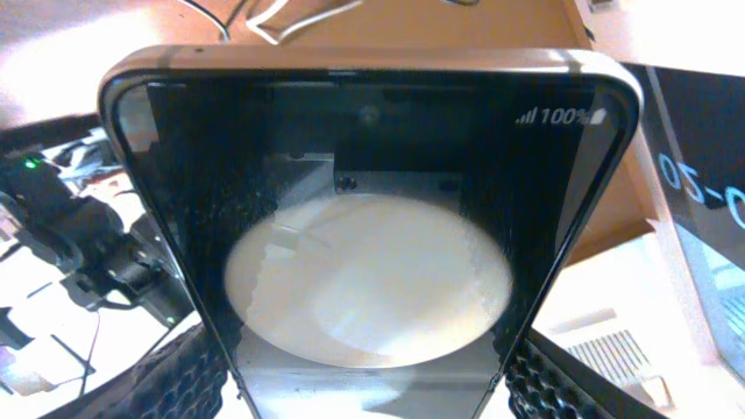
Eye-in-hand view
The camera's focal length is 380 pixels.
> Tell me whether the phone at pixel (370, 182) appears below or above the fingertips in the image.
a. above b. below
a. above
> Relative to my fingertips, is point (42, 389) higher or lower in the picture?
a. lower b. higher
a. lower
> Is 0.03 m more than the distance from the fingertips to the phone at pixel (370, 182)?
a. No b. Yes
a. No
